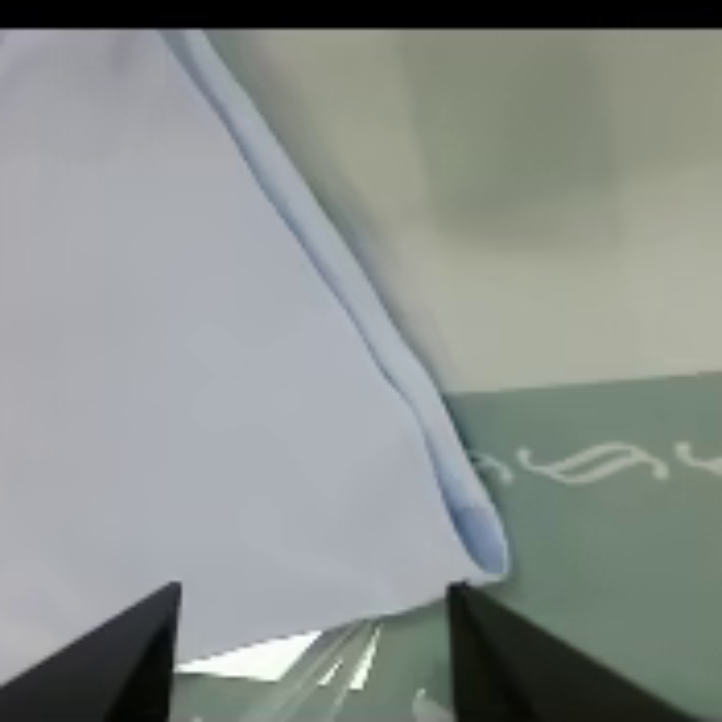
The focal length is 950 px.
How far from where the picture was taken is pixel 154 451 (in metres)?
0.28

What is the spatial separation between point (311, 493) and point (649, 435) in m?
0.09

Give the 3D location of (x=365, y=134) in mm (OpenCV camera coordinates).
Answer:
(1, -52, 220)

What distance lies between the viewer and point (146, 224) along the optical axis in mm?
253

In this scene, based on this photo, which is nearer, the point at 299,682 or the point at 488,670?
the point at 488,670

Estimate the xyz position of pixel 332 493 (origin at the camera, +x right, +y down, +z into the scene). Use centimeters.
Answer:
(-0.8, 3.6, 25.7)

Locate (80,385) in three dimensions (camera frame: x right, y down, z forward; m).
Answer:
(-0.087, 0.008, 0.289)

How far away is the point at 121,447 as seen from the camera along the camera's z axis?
0.29 metres

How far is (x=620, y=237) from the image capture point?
0.667 feet

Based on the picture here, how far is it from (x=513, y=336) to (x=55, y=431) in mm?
160

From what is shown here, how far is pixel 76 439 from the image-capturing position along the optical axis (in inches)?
11.78

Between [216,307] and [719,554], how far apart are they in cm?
13.8

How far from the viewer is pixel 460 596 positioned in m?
0.19

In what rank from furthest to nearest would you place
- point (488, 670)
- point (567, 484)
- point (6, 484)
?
point (6, 484) > point (567, 484) > point (488, 670)

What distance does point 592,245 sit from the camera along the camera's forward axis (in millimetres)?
207

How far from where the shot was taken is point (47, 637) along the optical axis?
1.139ft

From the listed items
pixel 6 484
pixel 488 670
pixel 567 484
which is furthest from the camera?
pixel 6 484

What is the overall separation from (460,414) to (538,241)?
1.91 inches

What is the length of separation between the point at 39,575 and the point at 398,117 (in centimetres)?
21.8

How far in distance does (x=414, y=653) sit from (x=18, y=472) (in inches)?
5.97

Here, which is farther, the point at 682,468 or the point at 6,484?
the point at 6,484

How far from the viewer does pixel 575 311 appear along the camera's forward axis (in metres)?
0.21
